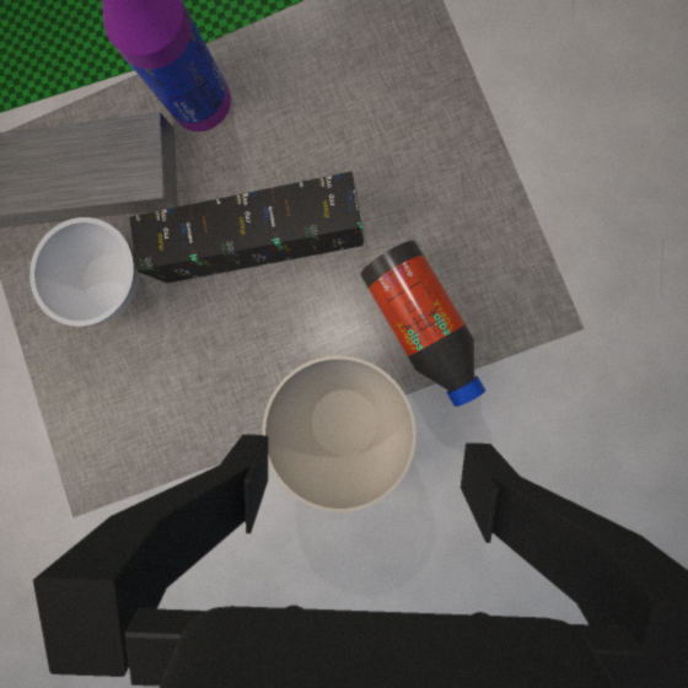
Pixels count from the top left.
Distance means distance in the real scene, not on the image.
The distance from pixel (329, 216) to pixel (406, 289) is 8.9 cm.
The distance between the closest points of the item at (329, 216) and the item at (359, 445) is 10.2 cm.
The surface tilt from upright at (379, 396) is 32 degrees.
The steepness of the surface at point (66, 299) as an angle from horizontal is 56 degrees.
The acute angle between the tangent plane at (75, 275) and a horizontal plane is 47 degrees.
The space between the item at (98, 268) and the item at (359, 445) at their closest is 16.3 cm.
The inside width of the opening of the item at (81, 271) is 9.0 cm.
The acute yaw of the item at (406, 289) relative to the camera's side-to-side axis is 61 degrees.
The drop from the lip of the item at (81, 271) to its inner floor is 3.5 cm.
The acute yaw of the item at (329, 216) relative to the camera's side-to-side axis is 10 degrees.
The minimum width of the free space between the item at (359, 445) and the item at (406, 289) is 2.6 cm.
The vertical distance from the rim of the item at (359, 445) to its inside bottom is 5.9 cm.
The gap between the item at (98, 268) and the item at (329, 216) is 0.7 cm.
